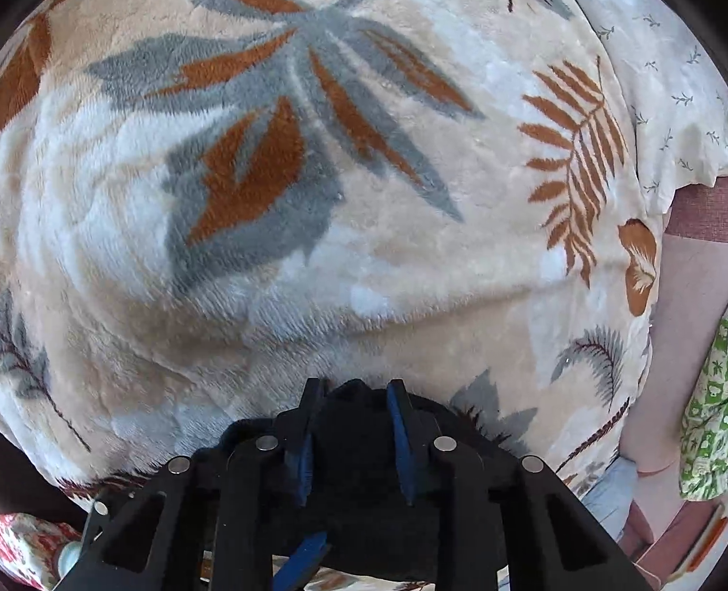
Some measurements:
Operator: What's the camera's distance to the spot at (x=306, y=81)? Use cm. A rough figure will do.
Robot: Around 8 centimeters.
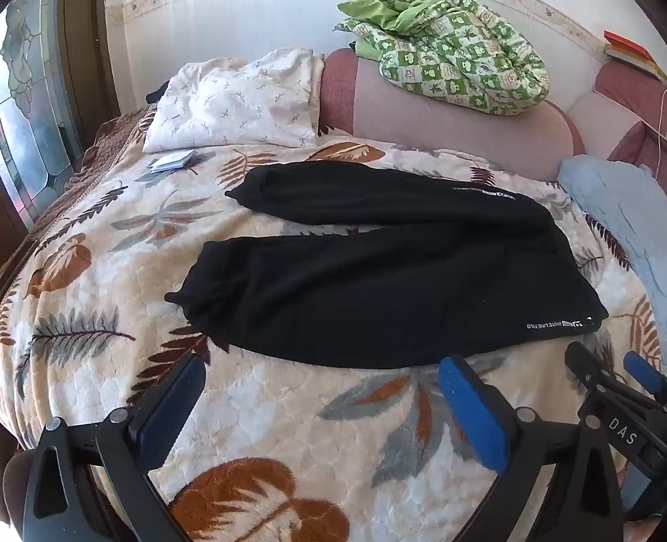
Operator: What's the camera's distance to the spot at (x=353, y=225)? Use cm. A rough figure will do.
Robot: Around 34 centimeters.
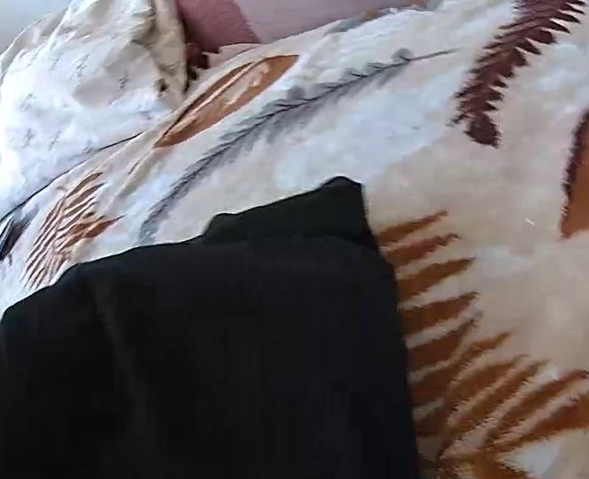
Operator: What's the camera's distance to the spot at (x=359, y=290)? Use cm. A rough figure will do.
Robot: Around 15 centimeters.
